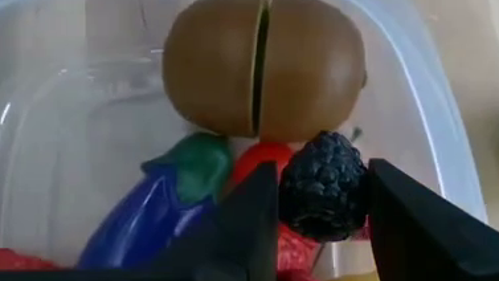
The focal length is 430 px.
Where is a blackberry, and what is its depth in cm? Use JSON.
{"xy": [323, 191], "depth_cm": 9.7}
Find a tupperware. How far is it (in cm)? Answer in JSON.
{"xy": [0, 155], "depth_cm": 15.5}
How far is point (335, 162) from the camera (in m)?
0.101
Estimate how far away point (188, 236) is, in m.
0.068
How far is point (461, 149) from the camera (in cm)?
17.7
